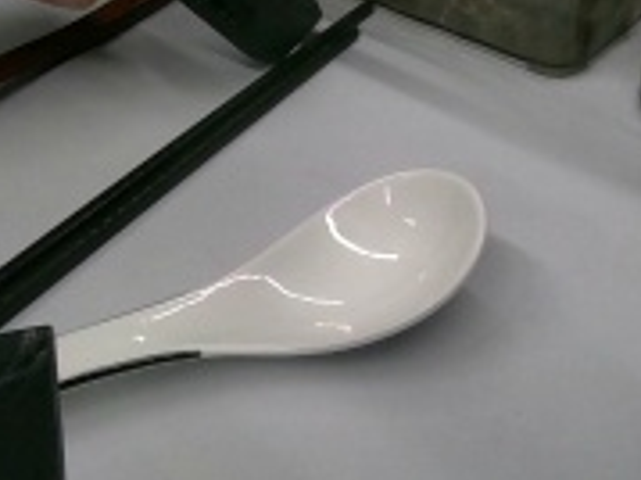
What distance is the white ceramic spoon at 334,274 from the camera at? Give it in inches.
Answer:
6.7 in
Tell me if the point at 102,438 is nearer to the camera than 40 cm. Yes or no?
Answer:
Yes
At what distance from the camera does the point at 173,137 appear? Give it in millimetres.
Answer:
237 mm
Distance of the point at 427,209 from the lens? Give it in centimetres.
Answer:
17.0 cm
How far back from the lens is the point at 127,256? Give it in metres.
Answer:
0.203 m
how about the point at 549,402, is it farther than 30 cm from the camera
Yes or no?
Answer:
No
